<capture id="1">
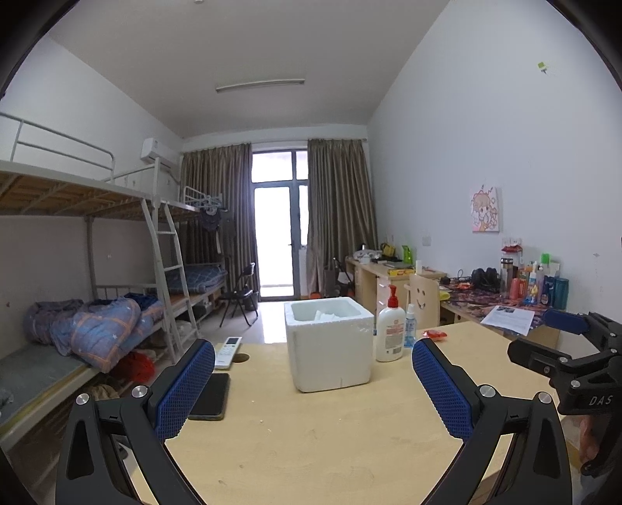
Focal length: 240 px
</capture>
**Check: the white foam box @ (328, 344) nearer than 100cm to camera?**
yes

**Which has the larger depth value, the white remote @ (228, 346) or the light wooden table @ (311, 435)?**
the white remote

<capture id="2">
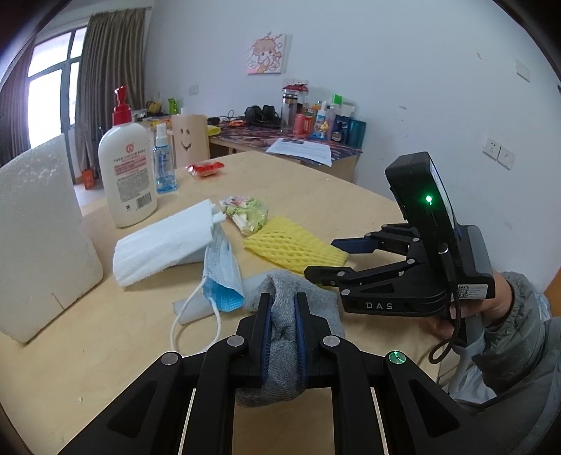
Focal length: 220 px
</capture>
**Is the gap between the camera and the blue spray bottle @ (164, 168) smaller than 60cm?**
yes

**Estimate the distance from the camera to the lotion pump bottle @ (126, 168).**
21cm

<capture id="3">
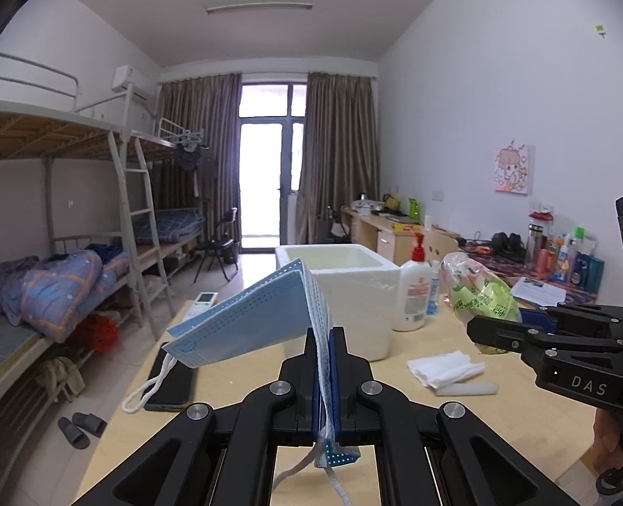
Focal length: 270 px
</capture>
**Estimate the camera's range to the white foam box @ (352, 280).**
36cm

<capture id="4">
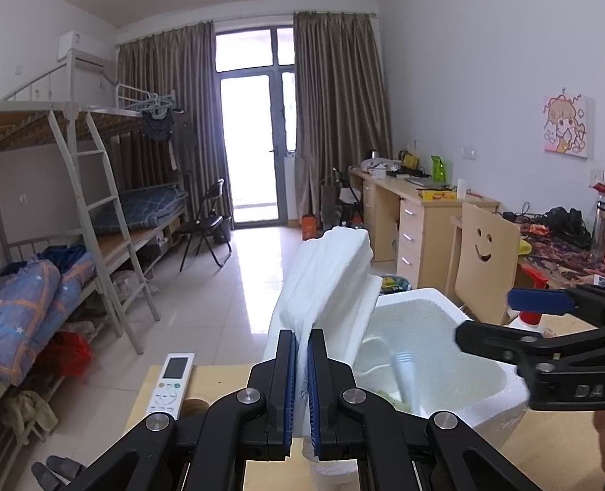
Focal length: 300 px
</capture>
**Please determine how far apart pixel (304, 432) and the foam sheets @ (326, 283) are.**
7cm

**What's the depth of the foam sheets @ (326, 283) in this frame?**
14cm

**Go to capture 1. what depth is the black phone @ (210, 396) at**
41cm

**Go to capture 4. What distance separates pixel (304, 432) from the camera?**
10cm

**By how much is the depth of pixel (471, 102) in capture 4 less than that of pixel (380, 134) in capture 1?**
149cm

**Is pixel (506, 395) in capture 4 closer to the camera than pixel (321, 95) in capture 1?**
yes

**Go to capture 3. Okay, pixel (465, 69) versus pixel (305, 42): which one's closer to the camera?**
pixel (465, 69)

